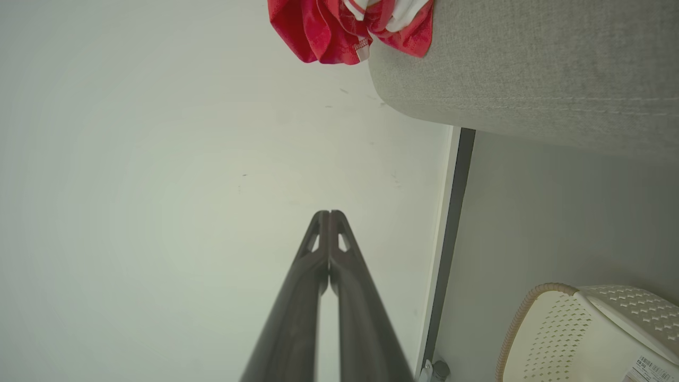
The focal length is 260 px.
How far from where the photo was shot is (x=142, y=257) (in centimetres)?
68.1

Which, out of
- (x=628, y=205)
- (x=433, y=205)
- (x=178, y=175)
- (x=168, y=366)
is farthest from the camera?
(x=168, y=366)

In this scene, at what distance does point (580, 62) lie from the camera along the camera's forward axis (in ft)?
0.409

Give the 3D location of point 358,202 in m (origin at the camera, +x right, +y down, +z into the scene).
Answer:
(0.046, -0.019, 0.691)

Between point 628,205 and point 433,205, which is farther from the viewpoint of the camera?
point 433,205

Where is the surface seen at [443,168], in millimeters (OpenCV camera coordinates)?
(267, -106, 673)

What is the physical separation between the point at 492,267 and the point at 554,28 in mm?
650

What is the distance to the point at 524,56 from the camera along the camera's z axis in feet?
0.503

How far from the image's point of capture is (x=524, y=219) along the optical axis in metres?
0.552

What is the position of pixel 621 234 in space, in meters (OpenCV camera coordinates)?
(0.426, 0.039, 0.371)

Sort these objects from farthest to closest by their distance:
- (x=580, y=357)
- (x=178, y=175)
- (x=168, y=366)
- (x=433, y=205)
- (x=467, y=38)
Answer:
(x=168, y=366) → (x=433, y=205) → (x=178, y=175) → (x=580, y=357) → (x=467, y=38)

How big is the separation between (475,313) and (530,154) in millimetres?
463

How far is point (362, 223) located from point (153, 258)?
0.579 meters

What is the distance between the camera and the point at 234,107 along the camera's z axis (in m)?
0.565

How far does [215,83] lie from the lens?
1.772 feet

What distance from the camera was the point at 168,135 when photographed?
0.569 m

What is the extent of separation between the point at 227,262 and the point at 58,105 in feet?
1.672

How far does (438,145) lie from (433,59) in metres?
0.436

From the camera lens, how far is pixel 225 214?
668 millimetres

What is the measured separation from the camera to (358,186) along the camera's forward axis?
26.44 inches

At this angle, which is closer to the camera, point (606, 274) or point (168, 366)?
point (606, 274)

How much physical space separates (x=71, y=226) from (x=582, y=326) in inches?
43.18

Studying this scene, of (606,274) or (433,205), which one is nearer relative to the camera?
(606,274)
